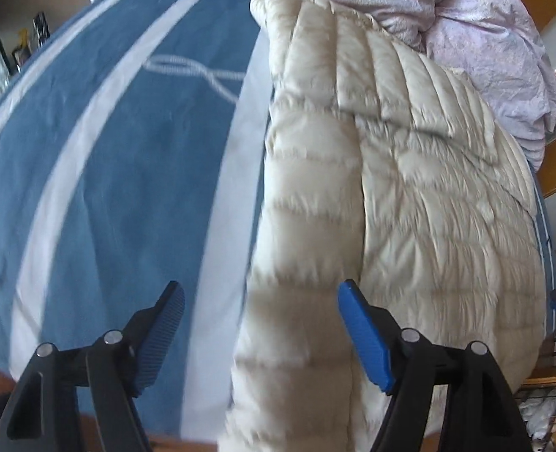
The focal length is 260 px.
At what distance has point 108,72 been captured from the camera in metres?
0.178

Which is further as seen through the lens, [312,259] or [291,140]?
[291,140]

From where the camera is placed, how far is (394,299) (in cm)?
16.2

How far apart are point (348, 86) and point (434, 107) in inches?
4.35

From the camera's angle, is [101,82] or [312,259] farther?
[101,82]

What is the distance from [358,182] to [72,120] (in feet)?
0.785

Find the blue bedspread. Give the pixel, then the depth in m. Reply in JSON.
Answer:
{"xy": [128, 164], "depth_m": 0.159}

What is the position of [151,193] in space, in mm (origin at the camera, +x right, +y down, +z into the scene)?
(-84, -22, 158)

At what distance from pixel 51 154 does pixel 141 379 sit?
0.623 ft

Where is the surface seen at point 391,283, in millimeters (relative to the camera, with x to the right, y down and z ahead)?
(78, 39, 165)

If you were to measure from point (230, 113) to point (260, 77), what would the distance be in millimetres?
62

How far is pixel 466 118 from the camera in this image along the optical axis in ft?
0.787

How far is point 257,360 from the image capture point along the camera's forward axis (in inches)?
4.79

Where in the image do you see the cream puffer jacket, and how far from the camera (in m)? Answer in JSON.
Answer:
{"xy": [390, 180], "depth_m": 0.191}

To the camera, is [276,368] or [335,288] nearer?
[276,368]

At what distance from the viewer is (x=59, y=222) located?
0.131 metres

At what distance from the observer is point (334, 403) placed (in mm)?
131

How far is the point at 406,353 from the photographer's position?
0.067 m

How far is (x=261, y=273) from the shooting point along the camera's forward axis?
0.138 m
